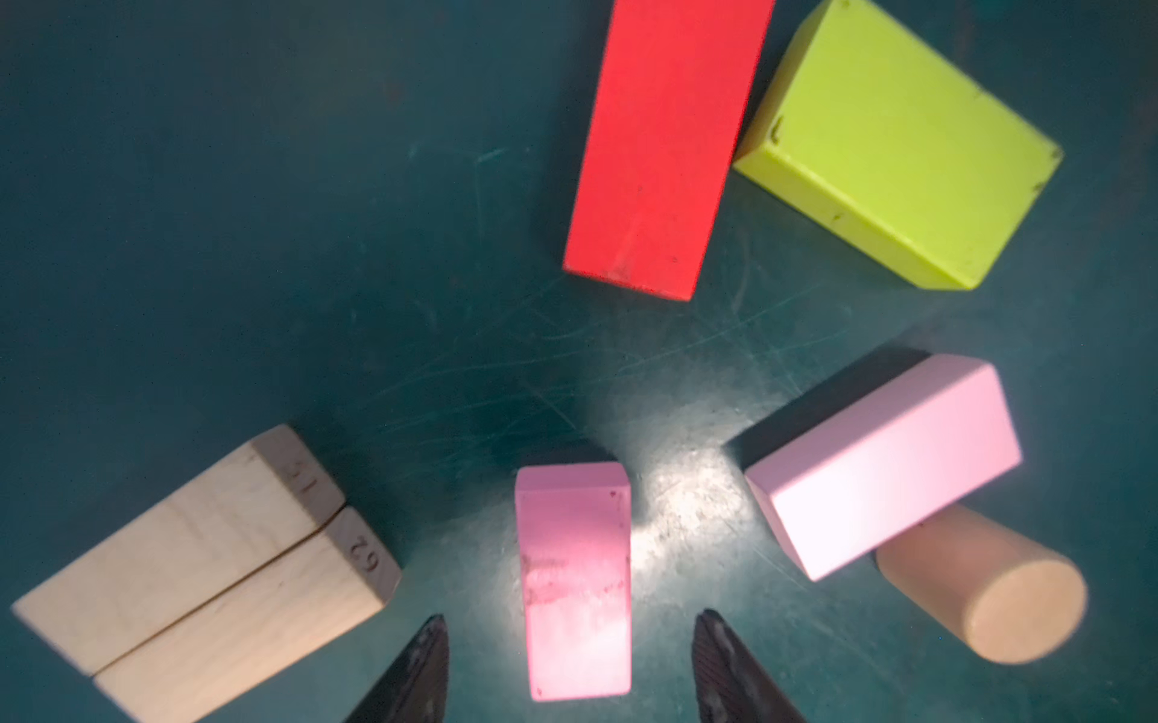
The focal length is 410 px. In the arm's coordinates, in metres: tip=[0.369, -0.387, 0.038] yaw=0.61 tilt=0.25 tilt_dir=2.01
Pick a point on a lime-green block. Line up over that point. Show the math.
Lime-green block: pixel (878, 141)
Where the gripper would land: (566, 586)
Offset right in the picture ~ 0.067 m
Offset up in the picture ~ 0.100 m
Picture right, in the arm's axes = (cos(yaw), sin(yaw)) = (cos(0.61), sin(0.61)) = (0.820, 0.573)
Picture up, in the arm's axes = (-sin(yaw), cos(yaw)) = (-0.573, 0.820)
Move = offset right * picture right + offset up * picture up = 0.067 * (0.820, 0.573) + 0.100 * (-0.573, 0.820) = (-0.002, 0.120) m
Goal = tip + move = (0.369, -0.387) + (-0.002, 0.120) = (0.367, -0.267) m
Distance to move = sqrt((-0.002)**2 + 0.120**2) = 0.120 m
Lined up to begin with (within 0.02 m)? 0.120 >= 0.02, so no
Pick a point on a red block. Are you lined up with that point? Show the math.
Red block: pixel (681, 53)
Where the gripper would land: (566, 586)
Offset right in the picture ~ 0.023 m
Offset up in the picture ~ 0.113 m
Picture right, in the arm's axes = (cos(yaw), sin(yaw)) = (cos(0.61), sin(0.61)) = (0.820, 0.573)
Picture up, in the arm's axes = (-sin(yaw), cos(yaw)) = (-0.573, 0.820)
Move = offset right * picture right + offset up * picture up = 0.023 * (0.820, 0.573) + 0.113 * (-0.573, 0.820) = (-0.046, 0.106) m
Goal = tip + move = (0.369, -0.387) + (-0.046, 0.106) = (0.323, -0.281) m
Distance to move = sqrt((-0.046)**2 + 0.106**2) = 0.116 m
Lined up (within 0.02 m)? 0.116 >= 0.02, so no
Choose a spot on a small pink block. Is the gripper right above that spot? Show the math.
Small pink block: pixel (902, 453)
Where the gripper would land: (566, 586)
Offset right in the picture ~ 0.085 m
Offset up in the picture ~ 0.034 m
Picture right, in the arm's axes = (cos(yaw), sin(yaw)) = (cos(0.61), sin(0.61)) = (0.820, 0.573)
Picture up, in the arm's axes = (-sin(yaw), cos(yaw)) = (-0.573, 0.820)
Move = offset right * picture right + offset up * picture up = 0.085 * (0.820, 0.573) + 0.034 * (-0.573, 0.820) = (0.050, 0.077) m
Goal = tip + move = (0.369, -0.387) + (0.050, 0.077) = (0.419, -0.310) m
Distance to move = sqrt(0.050**2 + 0.077**2) = 0.092 m
Lined up (within 0.02 m)? 0.092 >= 0.02, so no
